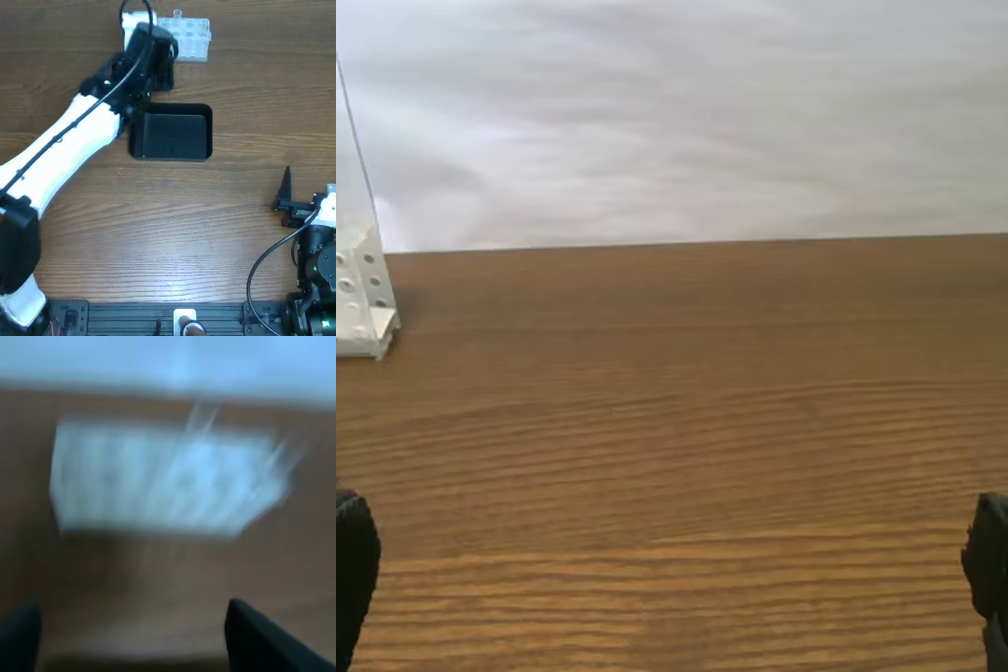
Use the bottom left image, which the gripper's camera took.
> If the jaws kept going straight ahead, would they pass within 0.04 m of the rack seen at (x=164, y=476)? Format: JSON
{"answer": true}
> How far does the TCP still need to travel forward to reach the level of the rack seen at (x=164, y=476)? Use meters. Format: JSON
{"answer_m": 0.144}
